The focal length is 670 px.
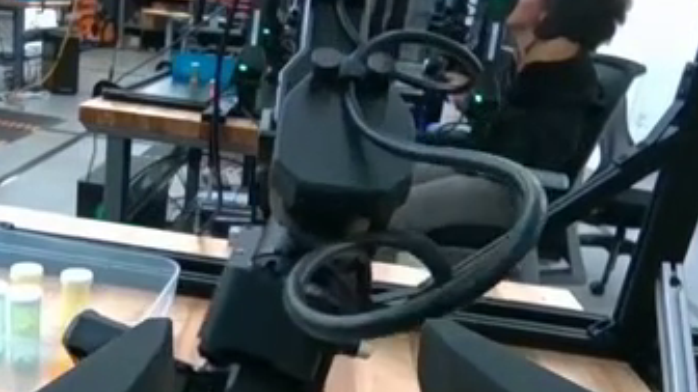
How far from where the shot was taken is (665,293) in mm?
709

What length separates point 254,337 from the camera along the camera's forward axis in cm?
30.8

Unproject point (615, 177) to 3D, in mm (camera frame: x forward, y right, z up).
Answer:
(696, 253, 17)

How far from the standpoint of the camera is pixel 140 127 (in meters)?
1.697

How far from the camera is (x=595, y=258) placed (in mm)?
3504

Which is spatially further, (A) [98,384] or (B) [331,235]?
(B) [331,235]

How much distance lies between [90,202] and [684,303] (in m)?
1.811

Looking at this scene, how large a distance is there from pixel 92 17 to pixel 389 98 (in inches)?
194.63

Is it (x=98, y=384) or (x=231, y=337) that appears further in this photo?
(x=231, y=337)

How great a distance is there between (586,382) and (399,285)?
0.225 metres

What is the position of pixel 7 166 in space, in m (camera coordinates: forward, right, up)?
(3.661, -1.975, 0.175)

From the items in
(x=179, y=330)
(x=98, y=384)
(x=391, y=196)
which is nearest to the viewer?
(x=98, y=384)

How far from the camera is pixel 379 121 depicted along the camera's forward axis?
1.030ft

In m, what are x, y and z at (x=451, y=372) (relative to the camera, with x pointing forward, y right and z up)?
(0.095, 0.014, -0.024)

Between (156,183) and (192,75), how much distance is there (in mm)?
399

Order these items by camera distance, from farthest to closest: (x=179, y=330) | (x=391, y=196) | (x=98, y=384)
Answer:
(x=179, y=330) > (x=391, y=196) > (x=98, y=384)

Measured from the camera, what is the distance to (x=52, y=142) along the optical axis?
14.019ft

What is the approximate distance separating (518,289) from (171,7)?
174.45 inches

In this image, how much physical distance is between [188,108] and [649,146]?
53.27 inches

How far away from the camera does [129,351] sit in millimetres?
86

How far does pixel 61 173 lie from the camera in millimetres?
3682

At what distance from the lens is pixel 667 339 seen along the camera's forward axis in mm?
693
